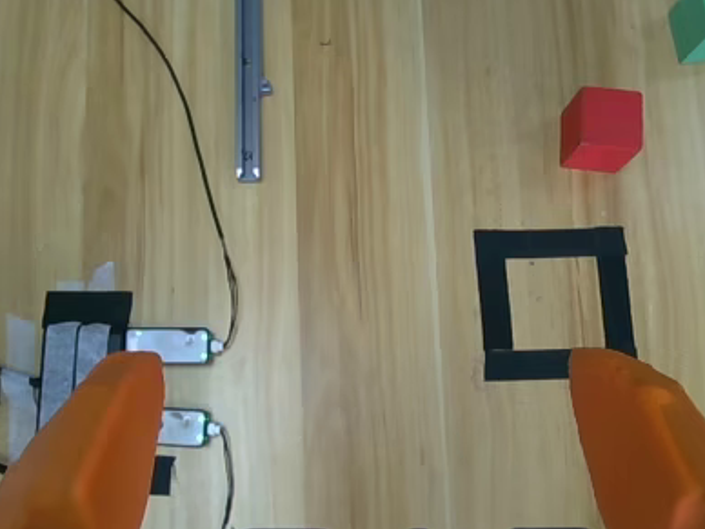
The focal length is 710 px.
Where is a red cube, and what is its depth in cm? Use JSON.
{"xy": [600, 119], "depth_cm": 45.2}
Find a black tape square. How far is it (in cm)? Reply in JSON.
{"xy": [495, 246], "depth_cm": 47.9}
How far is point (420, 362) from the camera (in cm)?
46.6
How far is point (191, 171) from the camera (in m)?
0.48
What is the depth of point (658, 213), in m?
0.49
